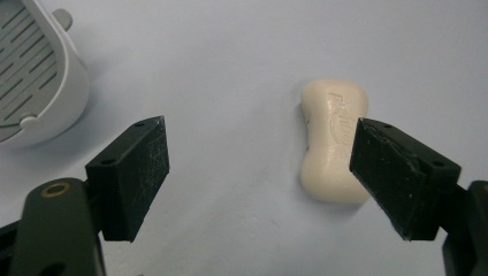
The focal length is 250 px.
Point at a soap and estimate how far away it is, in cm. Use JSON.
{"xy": [335, 145], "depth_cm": 16.5}
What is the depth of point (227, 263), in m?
0.17
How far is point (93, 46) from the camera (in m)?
0.23
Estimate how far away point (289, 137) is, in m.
0.20
